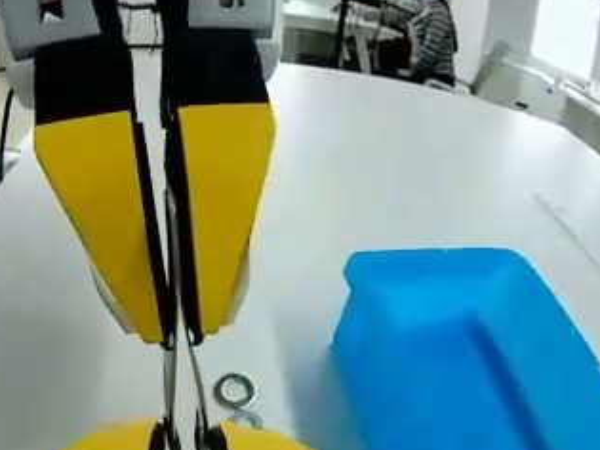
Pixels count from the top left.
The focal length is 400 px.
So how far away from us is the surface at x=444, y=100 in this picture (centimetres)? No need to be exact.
75
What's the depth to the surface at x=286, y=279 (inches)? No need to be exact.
9
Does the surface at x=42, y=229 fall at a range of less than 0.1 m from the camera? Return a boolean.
False
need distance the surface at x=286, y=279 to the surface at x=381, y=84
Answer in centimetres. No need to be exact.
61
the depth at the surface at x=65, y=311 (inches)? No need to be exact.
7
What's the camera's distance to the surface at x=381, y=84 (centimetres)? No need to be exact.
74
